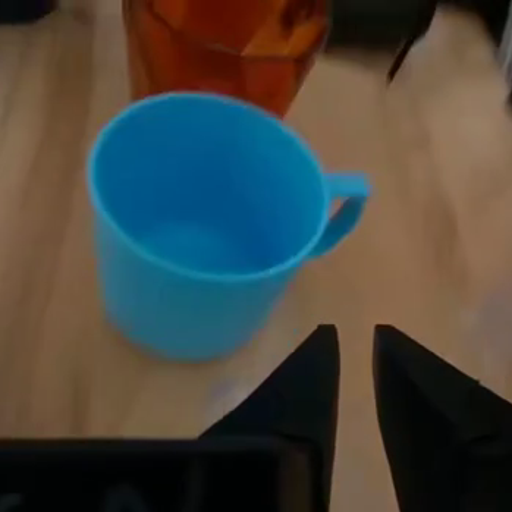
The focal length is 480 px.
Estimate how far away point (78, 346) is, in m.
0.256
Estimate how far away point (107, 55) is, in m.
0.377
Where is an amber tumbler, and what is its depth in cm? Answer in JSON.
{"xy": [231, 56], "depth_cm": 18.7}
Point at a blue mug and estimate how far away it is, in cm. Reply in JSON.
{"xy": [214, 192], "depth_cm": 22.7}
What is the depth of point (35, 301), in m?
0.261
